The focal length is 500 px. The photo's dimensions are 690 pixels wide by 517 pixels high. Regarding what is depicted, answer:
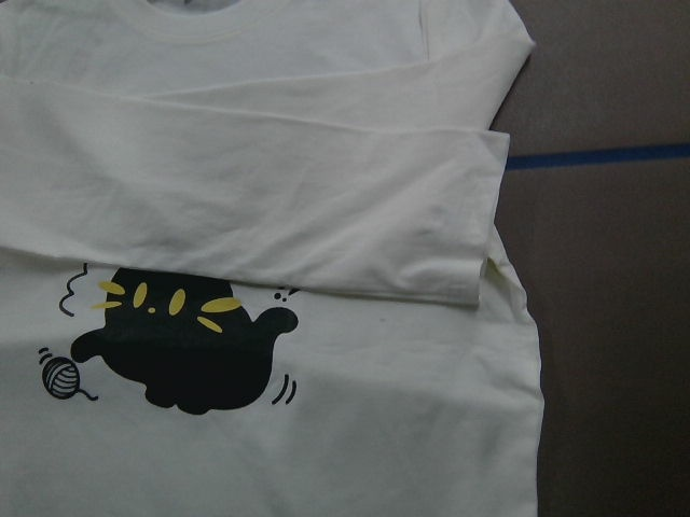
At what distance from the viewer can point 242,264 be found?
354 millimetres

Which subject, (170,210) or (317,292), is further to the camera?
(170,210)

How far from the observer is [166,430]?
0.338 m

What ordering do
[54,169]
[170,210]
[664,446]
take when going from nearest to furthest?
[664,446] < [170,210] < [54,169]

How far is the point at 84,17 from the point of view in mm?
429

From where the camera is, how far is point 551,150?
1.120ft

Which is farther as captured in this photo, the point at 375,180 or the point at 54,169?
the point at 54,169

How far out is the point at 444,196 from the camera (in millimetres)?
344

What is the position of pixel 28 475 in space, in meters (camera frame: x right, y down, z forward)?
(-0.223, 0.153, 0.347)

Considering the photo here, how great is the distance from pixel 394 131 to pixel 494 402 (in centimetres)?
19.6

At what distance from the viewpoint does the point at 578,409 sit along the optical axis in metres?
0.304

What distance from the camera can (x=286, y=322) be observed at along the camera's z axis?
13.34 inches

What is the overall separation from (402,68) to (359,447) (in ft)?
0.882

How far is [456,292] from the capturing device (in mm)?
329

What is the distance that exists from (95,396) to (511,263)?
0.302 metres

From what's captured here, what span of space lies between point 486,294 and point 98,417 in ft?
0.919

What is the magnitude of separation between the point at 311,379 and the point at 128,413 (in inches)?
5.19

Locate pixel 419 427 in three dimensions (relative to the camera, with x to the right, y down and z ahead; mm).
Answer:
(46, 106, 309)

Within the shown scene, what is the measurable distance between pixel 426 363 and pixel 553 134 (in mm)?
180

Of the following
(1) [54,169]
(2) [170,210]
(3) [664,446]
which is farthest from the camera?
(1) [54,169]

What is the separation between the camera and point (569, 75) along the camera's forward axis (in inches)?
13.80

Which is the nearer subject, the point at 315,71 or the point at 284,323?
the point at 284,323

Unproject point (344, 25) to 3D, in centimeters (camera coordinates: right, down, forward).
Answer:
(-0.1, -18.0, 38.7)
